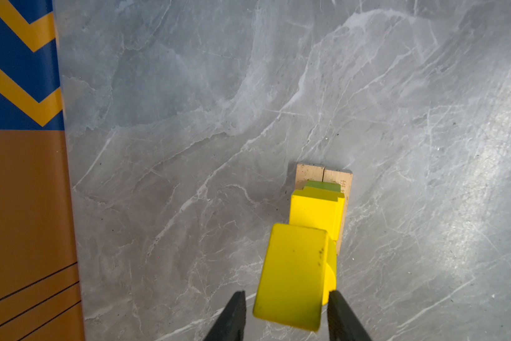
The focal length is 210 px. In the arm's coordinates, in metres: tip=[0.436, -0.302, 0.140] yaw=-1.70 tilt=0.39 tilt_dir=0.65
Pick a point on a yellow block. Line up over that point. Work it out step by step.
Yellow block: at (289, 297)
Going straight down, the gripper lands at: (285, 305)
Gap right in the picture ≈ 0.004 m
Gap up in the picture ≈ 0.009 m
Picture right, in the arm's axes = (cos(yaw), sin(yaw)) = (cos(-1.70), sin(-1.70)) = (-0.129, -0.992)
Picture up, in the arm's axes = (-sin(yaw), cos(yaw)) = (0.992, -0.129)
Move = gap right · picture right + gap up · picture up = 0.004 · (-0.129, -0.992) + 0.009 · (0.992, -0.129) = (0.008, -0.005) m
Target = tip + move = (0.436, -0.302) + (0.008, -0.005) = (0.444, -0.307) m
Distance to move = √(0.008² + (-0.005)²) = 0.009 m
Already lined up (within 0.02 m)? 0.009 < 0.02, so yes
